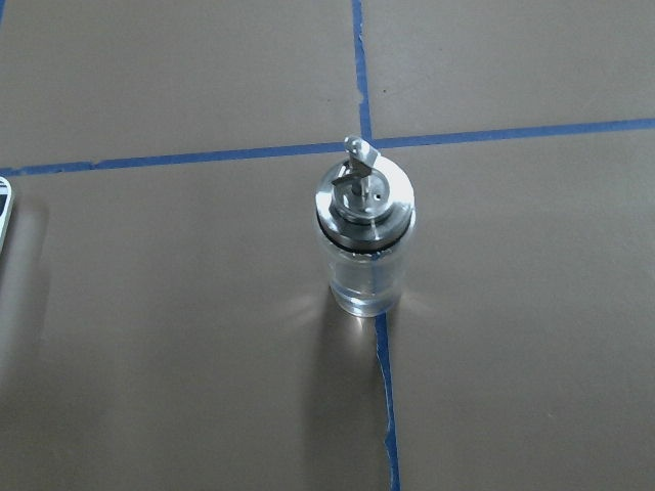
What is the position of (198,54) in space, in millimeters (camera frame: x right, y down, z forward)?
(-136, -197, 491)

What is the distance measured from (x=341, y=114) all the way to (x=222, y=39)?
0.157 meters

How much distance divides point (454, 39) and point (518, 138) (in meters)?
0.126

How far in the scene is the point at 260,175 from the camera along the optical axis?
1.447 feet

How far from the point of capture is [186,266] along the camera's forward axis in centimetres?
41.6

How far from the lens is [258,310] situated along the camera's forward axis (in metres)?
0.400

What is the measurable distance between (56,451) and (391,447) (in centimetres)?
26.3

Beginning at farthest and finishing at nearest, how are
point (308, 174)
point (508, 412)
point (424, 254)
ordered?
point (308, 174), point (424, 254), point (508, 412)

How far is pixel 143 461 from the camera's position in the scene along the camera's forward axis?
0.366 meters

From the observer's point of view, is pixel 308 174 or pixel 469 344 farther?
pixel 308 174

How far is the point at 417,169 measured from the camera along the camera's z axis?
0.433m

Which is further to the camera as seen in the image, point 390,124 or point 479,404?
point 390,124

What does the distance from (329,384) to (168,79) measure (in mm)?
342

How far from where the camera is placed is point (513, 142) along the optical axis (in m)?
0.436

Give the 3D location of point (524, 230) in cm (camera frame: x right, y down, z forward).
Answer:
(16.9, -1.1, 40.8)

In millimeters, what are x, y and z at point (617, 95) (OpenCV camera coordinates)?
(272, -140, 444)

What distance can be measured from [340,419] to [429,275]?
0.138m

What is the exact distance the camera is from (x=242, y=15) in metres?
0.504

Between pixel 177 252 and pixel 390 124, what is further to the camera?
pixel 390 124

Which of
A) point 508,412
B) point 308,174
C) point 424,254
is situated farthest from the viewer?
point 308,174

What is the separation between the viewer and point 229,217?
1.408 feet

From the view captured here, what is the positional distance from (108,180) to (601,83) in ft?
1.565

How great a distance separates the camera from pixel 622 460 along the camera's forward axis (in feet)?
1.135
